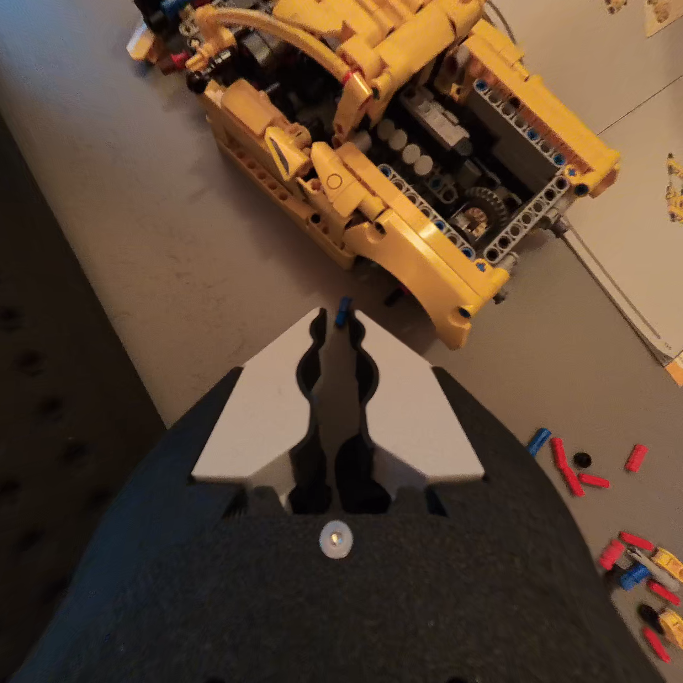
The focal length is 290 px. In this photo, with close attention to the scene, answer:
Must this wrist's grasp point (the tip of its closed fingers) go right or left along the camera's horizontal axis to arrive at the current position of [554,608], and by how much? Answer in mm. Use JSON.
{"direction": "right", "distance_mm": 32}

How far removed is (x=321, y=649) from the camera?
0.039m

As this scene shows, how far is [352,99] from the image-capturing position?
0.101 m

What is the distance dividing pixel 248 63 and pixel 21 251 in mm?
131

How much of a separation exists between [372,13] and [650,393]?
232mm

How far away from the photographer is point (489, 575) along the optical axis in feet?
0.149

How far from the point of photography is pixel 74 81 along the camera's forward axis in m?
0.157

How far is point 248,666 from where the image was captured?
0.122ft

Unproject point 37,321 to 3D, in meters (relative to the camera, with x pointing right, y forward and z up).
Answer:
(-0.131, 0.123, 0.008)

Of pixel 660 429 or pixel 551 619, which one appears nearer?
pixel 551 619

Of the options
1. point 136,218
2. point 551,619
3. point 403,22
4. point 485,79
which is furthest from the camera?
point 136,218

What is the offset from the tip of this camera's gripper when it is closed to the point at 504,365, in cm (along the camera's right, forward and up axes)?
(9.2, 0.8, -2.8)

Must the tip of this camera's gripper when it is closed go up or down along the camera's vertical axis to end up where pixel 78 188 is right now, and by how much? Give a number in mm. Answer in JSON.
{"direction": "up", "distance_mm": 65}

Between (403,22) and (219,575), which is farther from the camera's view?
(403,22)

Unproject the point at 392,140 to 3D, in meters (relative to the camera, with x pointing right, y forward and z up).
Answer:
(0.023, 0.126, 0.089)

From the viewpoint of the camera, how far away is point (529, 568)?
46 millimetres

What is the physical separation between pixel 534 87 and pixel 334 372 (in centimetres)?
15.9

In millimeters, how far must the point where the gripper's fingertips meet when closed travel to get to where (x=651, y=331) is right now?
185

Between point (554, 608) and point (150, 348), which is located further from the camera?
point (150, 348)

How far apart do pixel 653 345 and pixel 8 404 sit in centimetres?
32.2

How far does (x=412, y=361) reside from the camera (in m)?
0.097

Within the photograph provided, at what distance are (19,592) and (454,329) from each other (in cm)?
19.4

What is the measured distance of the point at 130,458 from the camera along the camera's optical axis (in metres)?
0.122

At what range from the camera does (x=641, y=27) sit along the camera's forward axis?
0.167m

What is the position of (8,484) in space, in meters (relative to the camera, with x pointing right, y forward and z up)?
(-0.129, 0.111, -0.055)

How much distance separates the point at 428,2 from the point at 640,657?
18.1 centimetres

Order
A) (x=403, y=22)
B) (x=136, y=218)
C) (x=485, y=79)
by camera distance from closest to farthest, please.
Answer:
(x=403, y=22) < (x=485, y=79) < (x=136, y=218)
